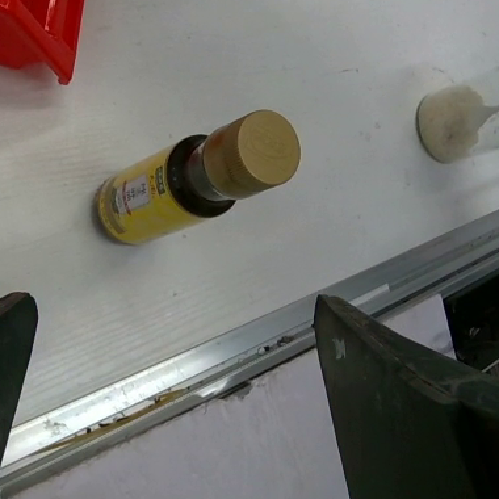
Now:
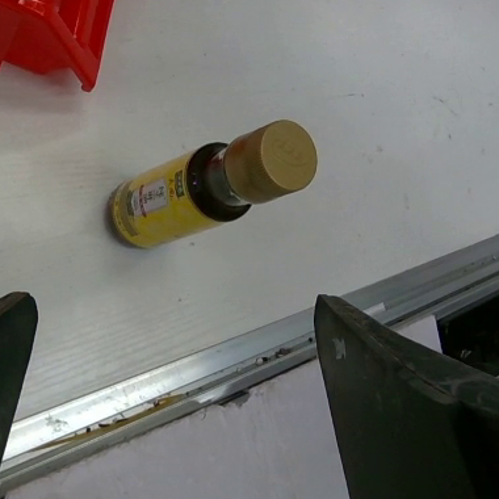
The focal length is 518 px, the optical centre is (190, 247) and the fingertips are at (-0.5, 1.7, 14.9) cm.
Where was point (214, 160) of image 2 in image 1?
[194, 156]
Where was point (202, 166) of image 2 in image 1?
[181, 162]
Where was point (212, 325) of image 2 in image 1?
[209, 318]
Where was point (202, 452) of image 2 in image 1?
[206, 447]
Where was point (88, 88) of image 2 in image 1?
[65, 81]
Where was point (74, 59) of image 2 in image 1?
[46, 52]
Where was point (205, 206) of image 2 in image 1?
[187, 203]
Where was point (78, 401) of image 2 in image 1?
[75, 403]
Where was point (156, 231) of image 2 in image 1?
[143, 228]
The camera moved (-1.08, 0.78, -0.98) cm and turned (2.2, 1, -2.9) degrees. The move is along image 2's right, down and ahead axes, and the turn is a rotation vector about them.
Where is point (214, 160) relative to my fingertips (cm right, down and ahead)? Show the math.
Match in image 1: (194, 156)
Lens distortion: small
With the camera's turn undone = (194, 156) rotated by (-2.2, -1, 2.9) degrees = (189, 176)
Shift in x = 189 - 214 = -25 px
Pixels from centre = 189 - 190 = -1 px
Depth = (focal length * move right - pixels from centre * move ahead) / shift = (518 * (-1.08) - (-1) * (-0.98)) / (-25) = (-559.44 - 0.98) / (-25) = -560.42 / (-25) = 22.4 cm
Right of the camera = (x - centre x) * depth / focal length = (214 - 190) * 22.4 / 518 = 1.0 cm
Down from the camera = (y - centre y) * depth / focal length = (160 - 247) * 22.4 / 518 = -3.8 cm
Offset = (right, down, depth) - fingertips = (1.0, -3.8, 22.4) - (-0.5, 1.7, 14.9) = (1.5, -5.5, 7.5) cm
Between the fingers? no
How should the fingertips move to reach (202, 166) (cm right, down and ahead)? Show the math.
Match in image 1: (181, 162)
Lens distortion: small
With the camera's turn undone = (181, 162) rotated by (-2.2, -1, 2.9) degrees = (176, 182)
Shift in x = 176 - 202 = -26 px
Pixels from centre = 176 - 190 = -14 px
Depth = (focal length * move right - pixels from centre * move ahead) / shift = (518 * (-1.08) - (-14) * (-0.98)) / (-26) = (-559.44 - 13.72) / (-26) = -573.16 / (-26) = 22.0 cm
Right of the camera = (x - centre x) * depth / focal length = (202 - 190) * 22.0 / 518 = 0.5 cm
Down from the camera = (y - centre y) * depth / focal length = (166 - 247) * 22.0 / 518 = -3.4 cm
Offset = (right, down, depth) - fingertips = (0.5, -3.4, 22.0) - (-0.5, 1.7, 14.9) = (1.0, -5.1, 7.1) cm
Between the fingers? no
